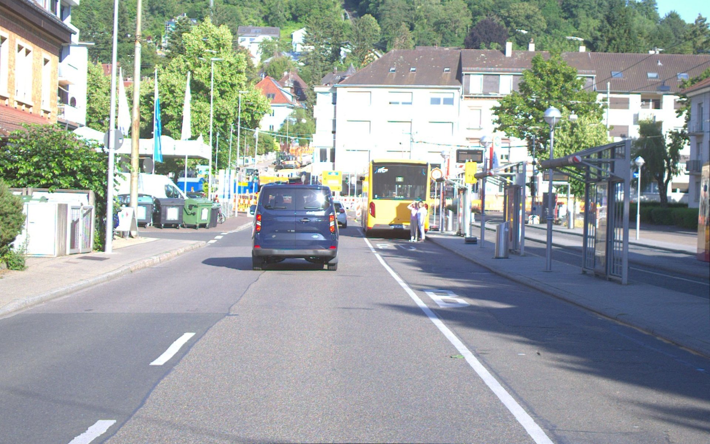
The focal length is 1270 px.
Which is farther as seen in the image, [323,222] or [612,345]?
[323,222]

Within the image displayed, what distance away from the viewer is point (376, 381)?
11057 millimetres

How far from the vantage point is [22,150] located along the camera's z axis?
34.2 metres

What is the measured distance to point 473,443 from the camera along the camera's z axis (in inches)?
325

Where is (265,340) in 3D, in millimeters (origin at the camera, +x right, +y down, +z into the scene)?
(-994, 1386, 14411)

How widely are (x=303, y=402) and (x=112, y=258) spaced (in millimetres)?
21690

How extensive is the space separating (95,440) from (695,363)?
7.15 meters

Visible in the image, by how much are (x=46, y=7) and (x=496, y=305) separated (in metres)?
26.8

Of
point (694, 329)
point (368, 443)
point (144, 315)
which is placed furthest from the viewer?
point (144, 315)

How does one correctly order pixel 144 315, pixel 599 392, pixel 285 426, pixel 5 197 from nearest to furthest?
pixel 285 426
pixel 599 392
pixel 144 315
pixel 5 197

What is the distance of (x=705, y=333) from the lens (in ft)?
50.7

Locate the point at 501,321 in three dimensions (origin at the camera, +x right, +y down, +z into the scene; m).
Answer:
(2.01, 1.39, 17.07)

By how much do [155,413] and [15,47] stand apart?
33588 mm

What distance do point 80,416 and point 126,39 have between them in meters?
25.7

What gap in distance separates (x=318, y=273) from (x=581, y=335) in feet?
41.9

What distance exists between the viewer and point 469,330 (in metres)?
15.8

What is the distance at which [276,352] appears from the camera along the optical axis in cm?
1325

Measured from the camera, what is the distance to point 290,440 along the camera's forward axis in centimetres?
833

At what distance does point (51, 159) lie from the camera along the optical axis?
33748 millimetres

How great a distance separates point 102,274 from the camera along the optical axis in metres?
25.3

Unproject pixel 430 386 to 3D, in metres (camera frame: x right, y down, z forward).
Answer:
(0.66, 1.44, 10.87)

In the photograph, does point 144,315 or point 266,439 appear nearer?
point 266,439
